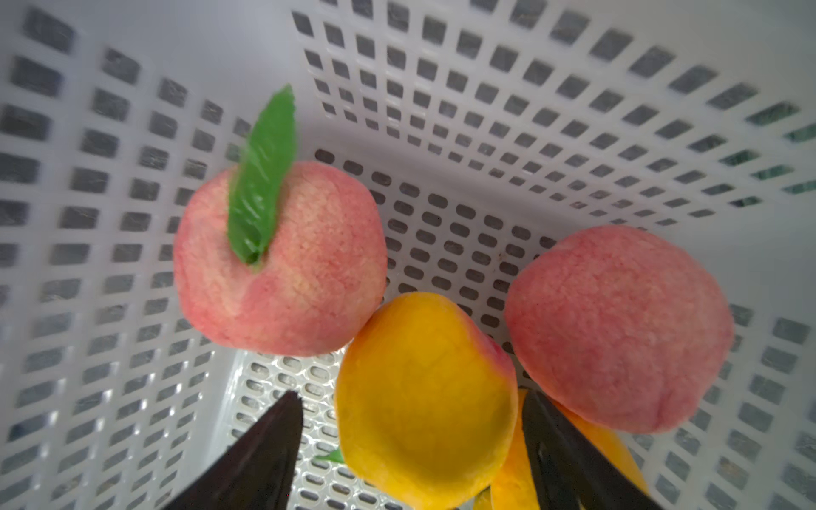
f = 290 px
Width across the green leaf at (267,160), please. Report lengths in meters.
0.013

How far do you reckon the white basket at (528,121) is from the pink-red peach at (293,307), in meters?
0.095

